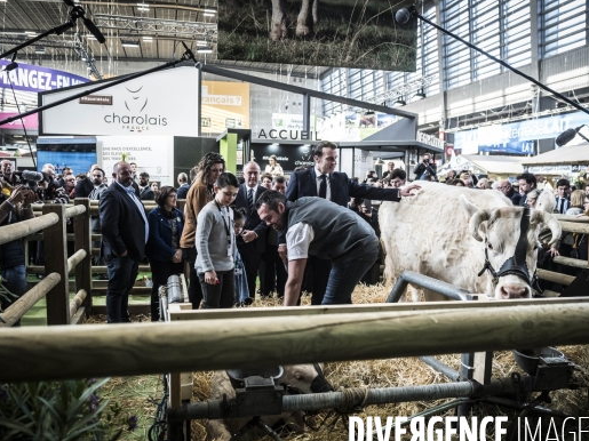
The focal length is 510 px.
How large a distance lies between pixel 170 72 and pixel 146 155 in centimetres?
215

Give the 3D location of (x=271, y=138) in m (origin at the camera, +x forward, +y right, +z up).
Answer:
(15.37, -0.69, 2.46)

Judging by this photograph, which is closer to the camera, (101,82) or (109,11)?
(101,82)

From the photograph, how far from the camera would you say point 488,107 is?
942 inches

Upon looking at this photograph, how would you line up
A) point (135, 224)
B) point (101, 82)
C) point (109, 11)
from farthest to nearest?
point (109, 11) → point (101, 82) → point (135, 224)

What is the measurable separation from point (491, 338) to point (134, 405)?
2.96m

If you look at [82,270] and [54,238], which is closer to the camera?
[54,238]

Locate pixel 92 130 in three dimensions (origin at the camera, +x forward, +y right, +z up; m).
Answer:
(12.51, -4.92, 2.18)

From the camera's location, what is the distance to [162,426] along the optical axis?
7.27 ft

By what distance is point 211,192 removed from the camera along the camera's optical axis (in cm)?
510

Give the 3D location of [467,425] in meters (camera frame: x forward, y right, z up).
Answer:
(2.40, 0.82, -0.97)

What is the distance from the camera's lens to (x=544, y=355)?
7.57ft

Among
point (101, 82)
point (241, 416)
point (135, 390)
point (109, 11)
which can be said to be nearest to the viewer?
point (241, 416)

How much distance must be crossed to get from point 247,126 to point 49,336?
33318 millimetres

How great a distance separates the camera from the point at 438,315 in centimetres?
100

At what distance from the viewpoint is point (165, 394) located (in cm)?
231

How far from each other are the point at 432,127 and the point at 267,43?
22.3 meters

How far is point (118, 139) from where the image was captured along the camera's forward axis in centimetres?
1268

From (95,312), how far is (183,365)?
191 inches

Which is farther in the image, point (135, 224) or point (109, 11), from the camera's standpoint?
point (109, 11)

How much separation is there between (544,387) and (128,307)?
173 inches

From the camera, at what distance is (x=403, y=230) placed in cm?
516

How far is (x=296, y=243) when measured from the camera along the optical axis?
367 centimetres
